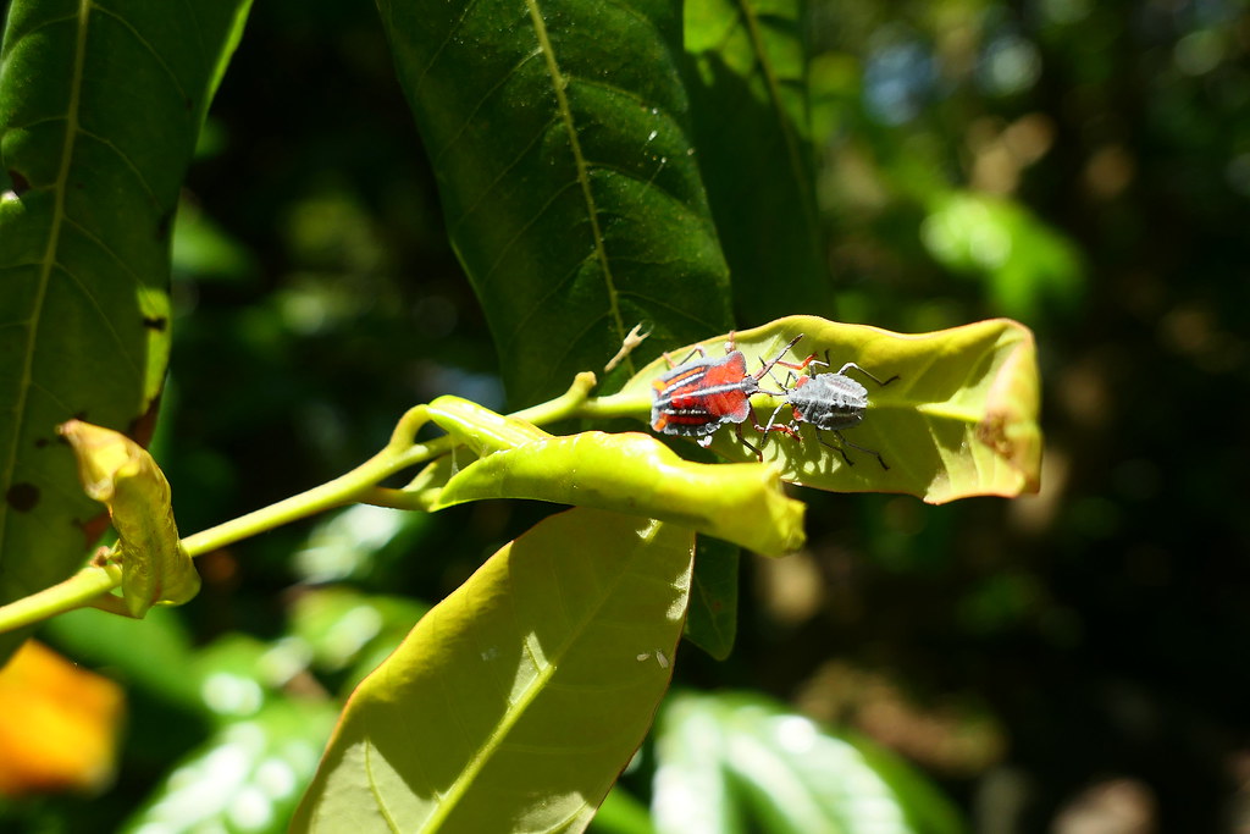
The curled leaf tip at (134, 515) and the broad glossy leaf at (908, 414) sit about 122 millimetres from each other.
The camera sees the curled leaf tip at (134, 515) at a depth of 212 millimetres.
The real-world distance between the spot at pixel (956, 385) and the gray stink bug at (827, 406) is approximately 22 millimetres.
